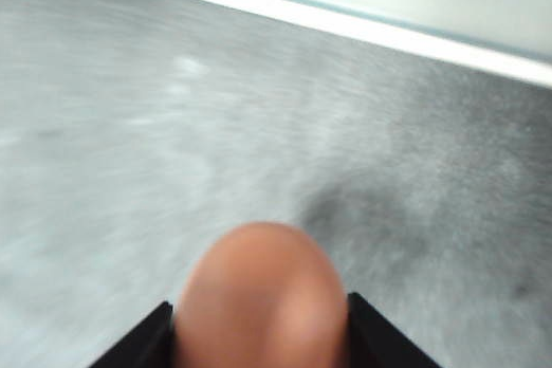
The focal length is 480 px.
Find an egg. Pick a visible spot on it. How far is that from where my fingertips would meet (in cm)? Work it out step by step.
Where the fingertips would meet: at (261, 313), depth: about 12.3 cm
Egg: at (260, 359), depth: about 9.6 cm
Ahead = object depth - fingertip depth = 9.6 - 12.3 = -2.7 cm
Right of the fingertips: about 0.0 cm
Down from the fingertips: about 0.2 cm
Distance = sqrt(ahead^2 + right^2 + down^2) = sqrt((-2.7)^2 + 0.0^2 + 0.2^2) = 2.7 cm
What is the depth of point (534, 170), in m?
0.163
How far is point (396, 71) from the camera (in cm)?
17.6
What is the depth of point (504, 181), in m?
0.164
